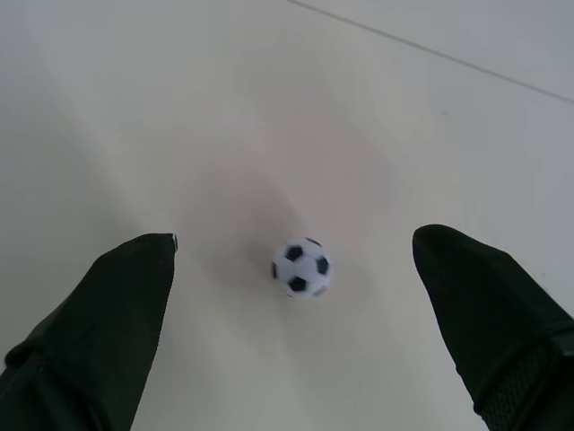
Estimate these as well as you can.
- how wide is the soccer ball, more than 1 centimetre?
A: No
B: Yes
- B
